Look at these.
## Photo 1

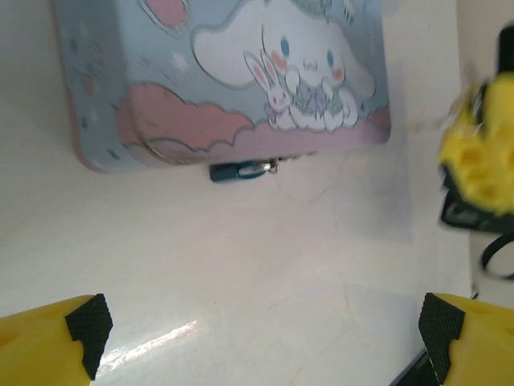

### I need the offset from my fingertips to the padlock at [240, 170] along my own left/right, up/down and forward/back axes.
Left: 1.3 cm, up: 0.1 cm and forward: 10.8 cm.

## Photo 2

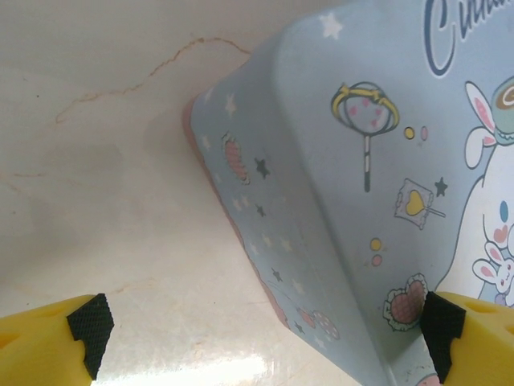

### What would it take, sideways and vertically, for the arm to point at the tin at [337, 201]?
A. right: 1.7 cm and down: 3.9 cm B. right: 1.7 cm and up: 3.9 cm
B

